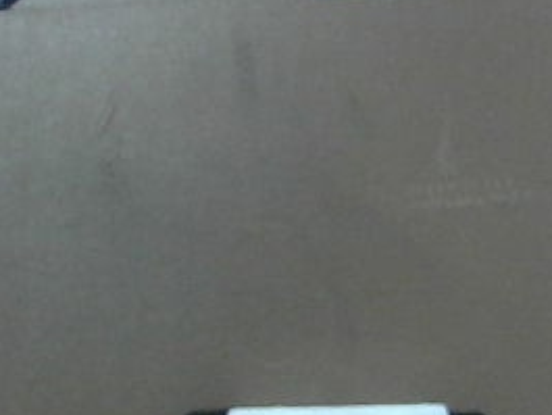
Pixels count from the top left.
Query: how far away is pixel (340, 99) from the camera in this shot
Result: 6.8 inches.
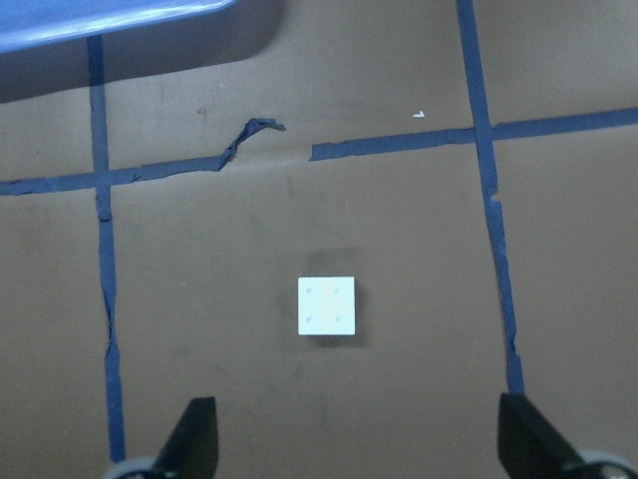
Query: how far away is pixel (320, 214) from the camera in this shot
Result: 11.1 inches.
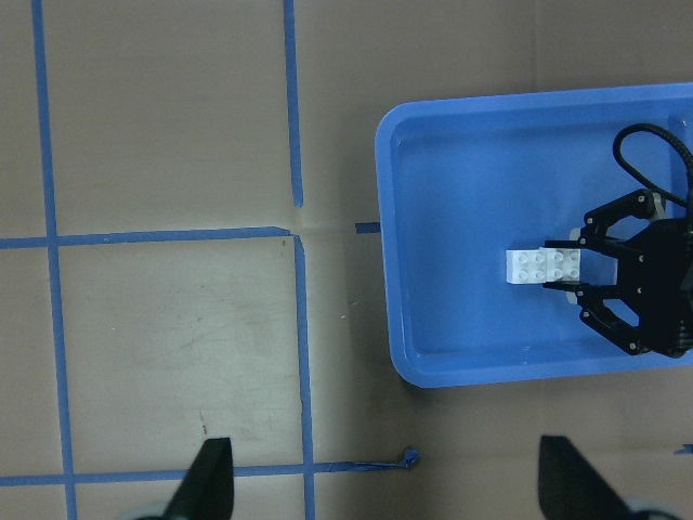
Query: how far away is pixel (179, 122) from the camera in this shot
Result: 19.3 inches.
